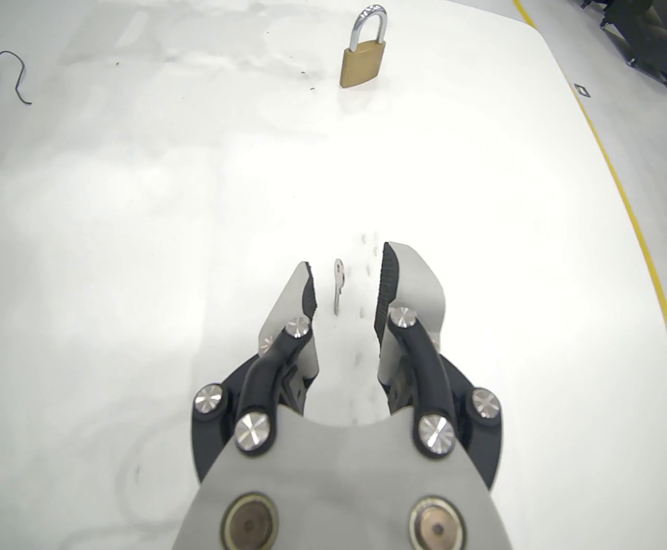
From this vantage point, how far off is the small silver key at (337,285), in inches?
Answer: Estimated at 6.5 in.
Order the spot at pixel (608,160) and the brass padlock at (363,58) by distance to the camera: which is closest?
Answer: It looks like the brass padlock at (363,58) is nearer.
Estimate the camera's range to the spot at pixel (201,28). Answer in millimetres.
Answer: The camera is 243 mm from the spot at pixel (201,28).
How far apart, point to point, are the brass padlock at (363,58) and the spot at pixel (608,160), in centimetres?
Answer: I get 214.6 cm.
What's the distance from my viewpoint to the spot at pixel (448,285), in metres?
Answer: The camera is 0.178 m from the spot at pixel (448,285).
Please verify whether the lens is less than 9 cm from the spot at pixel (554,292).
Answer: Nope
